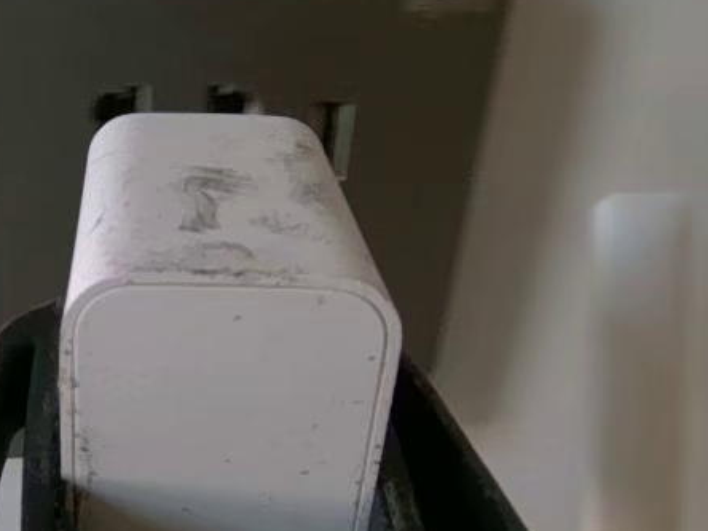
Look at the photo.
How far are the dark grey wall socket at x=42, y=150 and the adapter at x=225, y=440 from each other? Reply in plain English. Approximately 83 mm.
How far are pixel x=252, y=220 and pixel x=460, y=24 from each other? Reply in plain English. Approximately 83 mm.
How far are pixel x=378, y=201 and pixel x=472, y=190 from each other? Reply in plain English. Approximately 16 mm.
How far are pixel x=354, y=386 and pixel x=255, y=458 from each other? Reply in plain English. Approximately 11 mm.
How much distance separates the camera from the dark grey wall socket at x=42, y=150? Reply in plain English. The camera is 161 mm from the dark grey wall socket at x=42, y=150.
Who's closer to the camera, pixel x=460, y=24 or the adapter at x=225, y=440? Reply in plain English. The adapter at x=225, y=440.
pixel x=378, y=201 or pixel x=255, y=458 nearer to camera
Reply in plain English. Pixel x=255, y=458 is in front.
